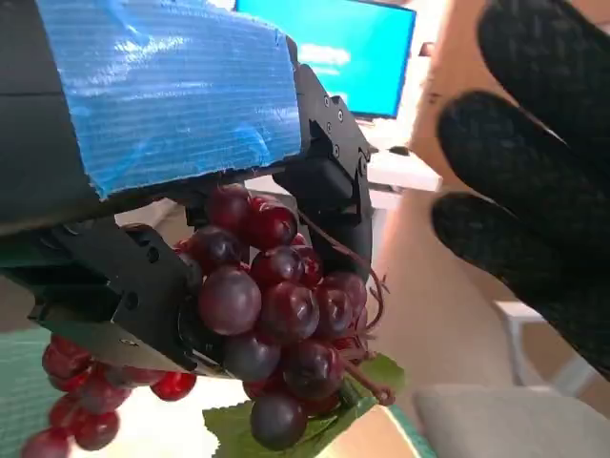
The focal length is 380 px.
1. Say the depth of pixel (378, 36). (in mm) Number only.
1155
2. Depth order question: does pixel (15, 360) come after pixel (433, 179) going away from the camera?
no
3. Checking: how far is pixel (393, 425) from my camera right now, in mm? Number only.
279
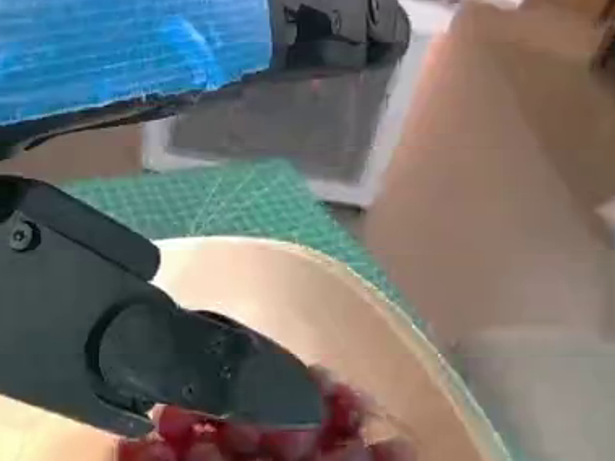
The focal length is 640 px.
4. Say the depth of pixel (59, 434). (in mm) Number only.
287
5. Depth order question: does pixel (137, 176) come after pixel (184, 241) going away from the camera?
yes
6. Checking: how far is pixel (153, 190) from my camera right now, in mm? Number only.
453
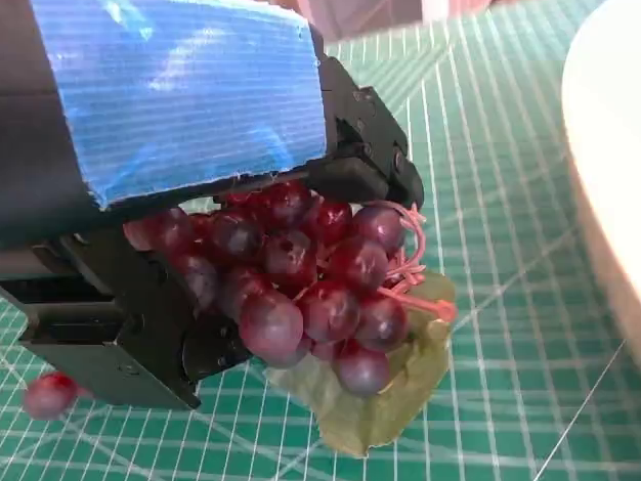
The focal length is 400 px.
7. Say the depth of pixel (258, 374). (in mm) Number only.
155
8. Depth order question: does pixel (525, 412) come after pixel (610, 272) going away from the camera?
yes
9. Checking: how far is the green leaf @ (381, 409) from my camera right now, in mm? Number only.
120
